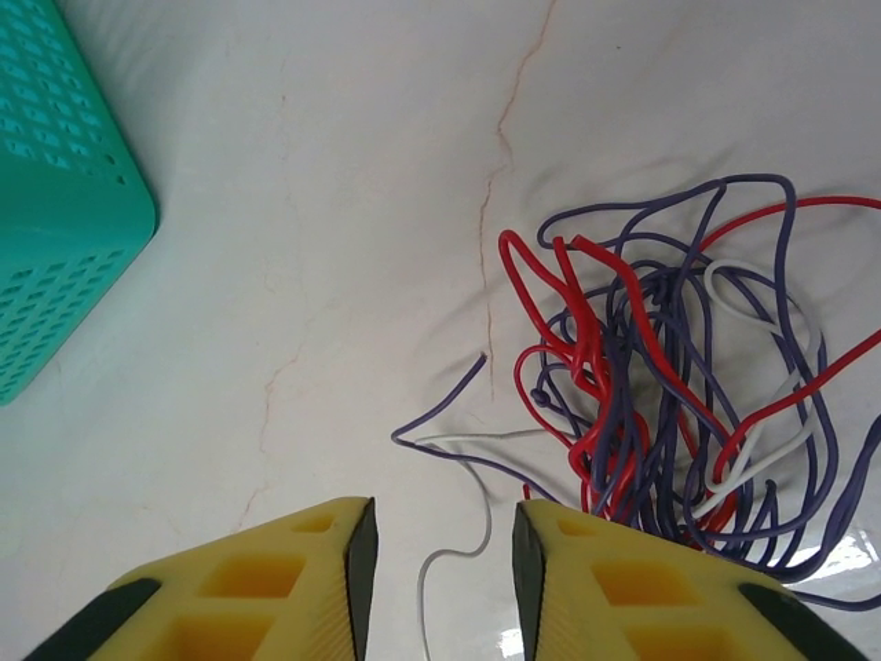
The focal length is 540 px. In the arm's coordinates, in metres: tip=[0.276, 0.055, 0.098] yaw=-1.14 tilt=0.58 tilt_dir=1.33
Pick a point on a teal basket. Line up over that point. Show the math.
Teal basket: pixel (77, 212)
Spot straight below the gripper: (569, 411)
Error right in the picture: about -0.177 m
Error up in the picture: about 0.066 m
Picture right, in the arm's axes = (cos(yaw), sin(yaw)) = (cos(-1.14), sin(-1.14)) = (0.418, -0.909)
Picture up, in the arm's axes = (-sin(yaw), cos(yaw)) = (0.909, 0.418)
Move = error right * picture right + error up * picture up = -0.177 * (0.418, -0.909) + 0.066 * (0.909, 0.418) = (-0.014, 0.188) m
Goal = tip + move = (0.276, 0.055) + (-0.014, 0.188) = (0.262, 0.243) m
Distance to move = sqrt((-0.014)^2 + 0.188^2) = 0.189 m
Lined up before moving (within 0.02 m)? 0.189 >= 0.02, so no
